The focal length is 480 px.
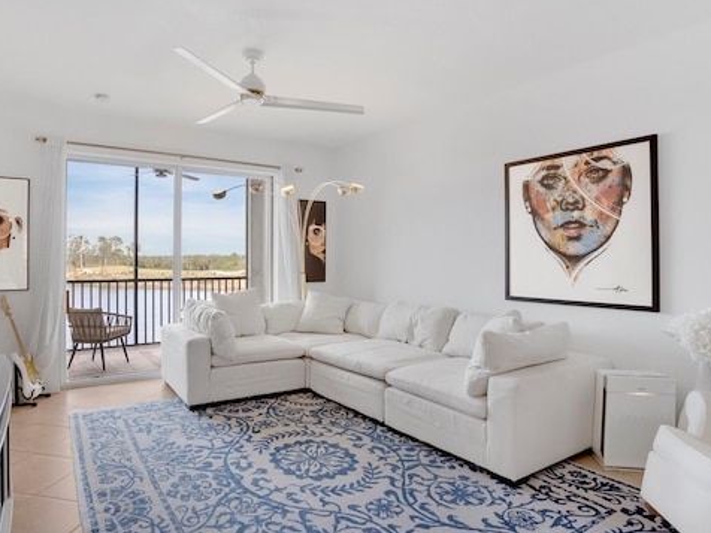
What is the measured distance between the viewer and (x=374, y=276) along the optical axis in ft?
17.9

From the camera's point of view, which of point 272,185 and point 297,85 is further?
point 272,185

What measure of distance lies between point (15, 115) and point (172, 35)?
2.31 meters

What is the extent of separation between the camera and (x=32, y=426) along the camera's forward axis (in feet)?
11.2

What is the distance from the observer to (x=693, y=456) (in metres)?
2.06

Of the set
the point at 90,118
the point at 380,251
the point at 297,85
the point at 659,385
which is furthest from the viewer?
the point at 380,251

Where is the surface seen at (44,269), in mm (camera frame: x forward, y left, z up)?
(4125, 2812, -25)

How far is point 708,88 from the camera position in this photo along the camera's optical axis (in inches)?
115

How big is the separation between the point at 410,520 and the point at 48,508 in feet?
5.82

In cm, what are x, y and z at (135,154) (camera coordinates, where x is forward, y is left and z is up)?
(465, 223, 113)

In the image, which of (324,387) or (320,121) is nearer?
(324,387)

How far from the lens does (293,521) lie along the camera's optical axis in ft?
7.37

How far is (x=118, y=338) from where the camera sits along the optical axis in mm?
4868

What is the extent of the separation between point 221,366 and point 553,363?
248cm

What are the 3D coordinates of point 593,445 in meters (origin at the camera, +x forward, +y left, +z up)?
(3.08, -1.47, -1.11)

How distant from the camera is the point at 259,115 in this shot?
4581 millimetres

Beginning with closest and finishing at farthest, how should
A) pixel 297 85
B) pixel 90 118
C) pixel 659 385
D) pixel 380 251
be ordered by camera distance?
pixel 659 385 → pixel 297 85 → pixel 90 118 → pixel 380 251

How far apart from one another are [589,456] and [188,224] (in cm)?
422

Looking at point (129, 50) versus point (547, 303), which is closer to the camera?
point (129, 50)

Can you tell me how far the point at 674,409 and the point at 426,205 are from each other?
2.61 meters

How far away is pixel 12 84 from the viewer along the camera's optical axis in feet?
11.8

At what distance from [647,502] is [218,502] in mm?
2036

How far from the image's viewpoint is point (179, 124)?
190 inches
